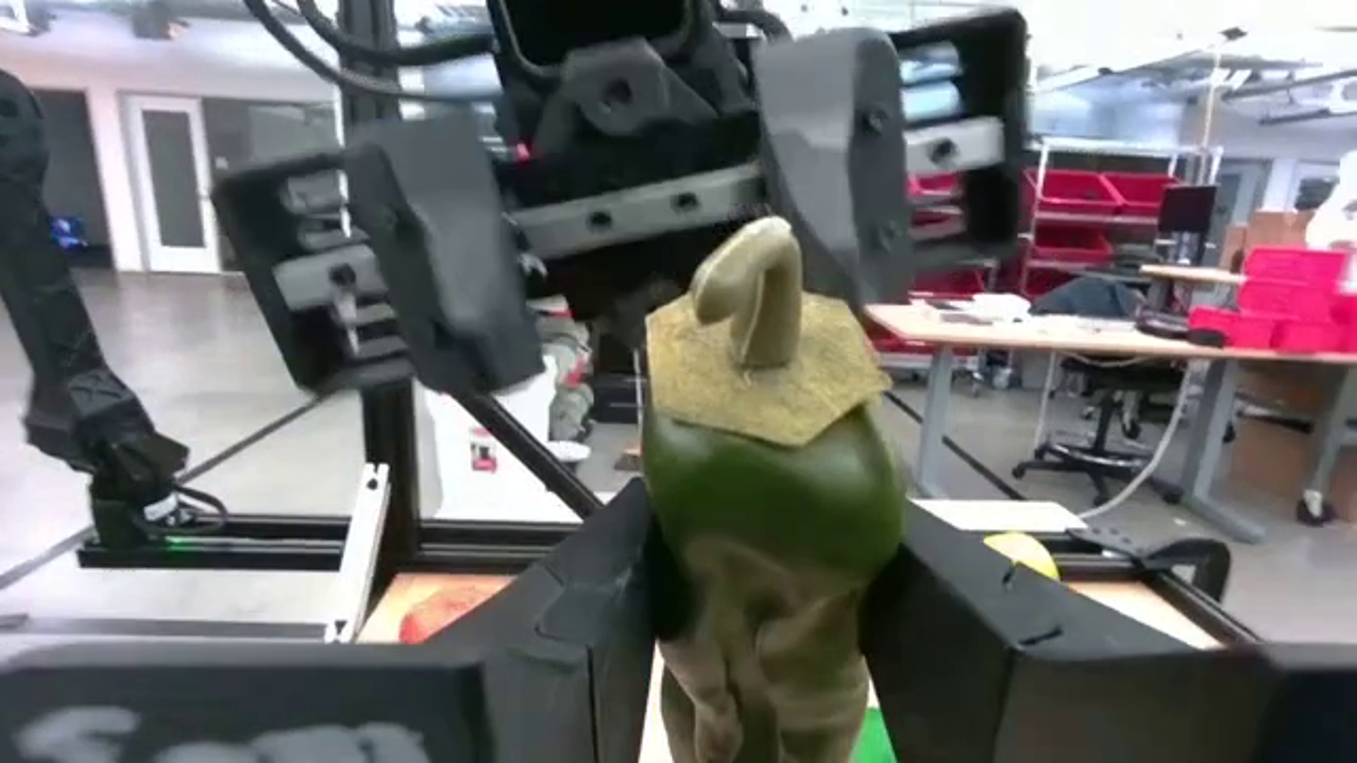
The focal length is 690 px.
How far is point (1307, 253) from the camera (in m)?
2.34
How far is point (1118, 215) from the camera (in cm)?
423.9
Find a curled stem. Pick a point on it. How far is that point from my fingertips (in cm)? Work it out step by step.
Where the fingertips would meet: pixel (747, 502), depth: about 10.9 cm
Curled stem: pixel (777, 310), depth: about 7.6 cm
Forward = object depth - fingertip depth = 7.6 - 10.9 = -3.3 cm
Right of the fingertips: about 0.0 cm
Down from the fingertips: about -2.7 cm
Distance = sqrt(forward^2 + right^2 + down^2) = sqrt((-3.3)^2 + 0.0^2 + (-2.7)^2) = 4.3 cm
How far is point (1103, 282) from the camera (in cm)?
296.8
